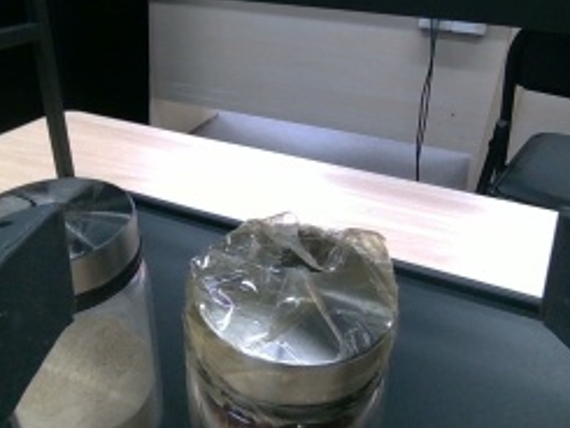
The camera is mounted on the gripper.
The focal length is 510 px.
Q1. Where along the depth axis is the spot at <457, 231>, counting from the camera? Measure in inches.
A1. Approximately 18.0 in.

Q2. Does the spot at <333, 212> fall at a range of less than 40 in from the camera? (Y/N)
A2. Y

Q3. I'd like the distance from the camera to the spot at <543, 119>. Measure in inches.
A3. Approximately 58.9 in.

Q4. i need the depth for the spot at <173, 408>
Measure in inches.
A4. The depth is 10.7 in.

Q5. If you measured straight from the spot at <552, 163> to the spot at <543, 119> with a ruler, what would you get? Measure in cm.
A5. Just about 44.4 cm.

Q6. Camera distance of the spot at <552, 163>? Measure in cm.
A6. The camera is 112.2 cm from the spot at <552, 163>.

